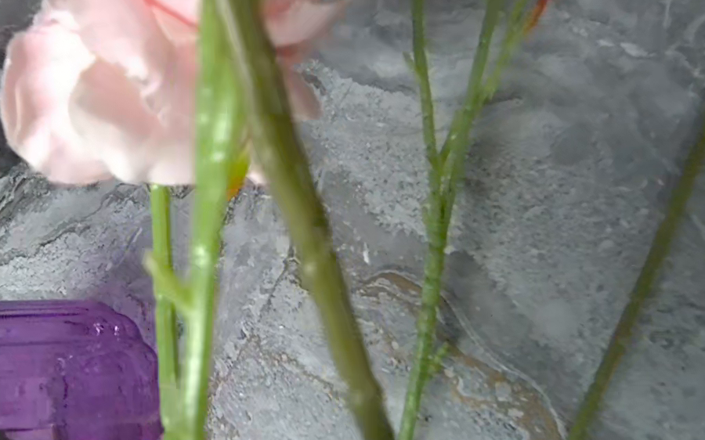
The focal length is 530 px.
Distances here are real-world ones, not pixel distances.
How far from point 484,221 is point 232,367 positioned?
4.70 inches

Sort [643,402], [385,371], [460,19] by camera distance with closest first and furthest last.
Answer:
[643,402] → [385,371] → [460,19]

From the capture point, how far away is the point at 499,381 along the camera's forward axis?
0.205 meters

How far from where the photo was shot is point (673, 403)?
19.2 centimetres

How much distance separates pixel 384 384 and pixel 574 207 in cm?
8.7

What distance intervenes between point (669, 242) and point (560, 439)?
6.6 centimetres

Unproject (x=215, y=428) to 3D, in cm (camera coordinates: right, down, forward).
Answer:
(-6.2, 9.0, 23.4)

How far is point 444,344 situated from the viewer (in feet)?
0.699

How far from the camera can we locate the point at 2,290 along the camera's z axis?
31.0 cm

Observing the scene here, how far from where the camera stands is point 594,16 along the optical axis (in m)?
0.224

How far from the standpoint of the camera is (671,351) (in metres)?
0.195

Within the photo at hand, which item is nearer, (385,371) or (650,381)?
(650,381)

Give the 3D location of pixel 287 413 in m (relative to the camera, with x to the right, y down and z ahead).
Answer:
(-0.029, 0.077, 0.226)

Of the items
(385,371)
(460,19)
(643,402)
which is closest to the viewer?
(643,402)

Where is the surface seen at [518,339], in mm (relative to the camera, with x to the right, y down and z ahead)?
(52, 38, 206)

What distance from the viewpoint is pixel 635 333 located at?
0.198 m

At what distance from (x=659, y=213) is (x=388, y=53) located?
11.0 centimetres

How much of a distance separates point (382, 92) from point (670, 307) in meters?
0.120

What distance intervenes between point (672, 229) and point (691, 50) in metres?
0.055

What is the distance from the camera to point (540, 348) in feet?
0.669

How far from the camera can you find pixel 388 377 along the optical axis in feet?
0.710

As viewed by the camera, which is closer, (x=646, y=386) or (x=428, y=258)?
(x=646, y=386)

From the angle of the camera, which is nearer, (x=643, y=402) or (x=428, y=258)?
(x=643, y=402)
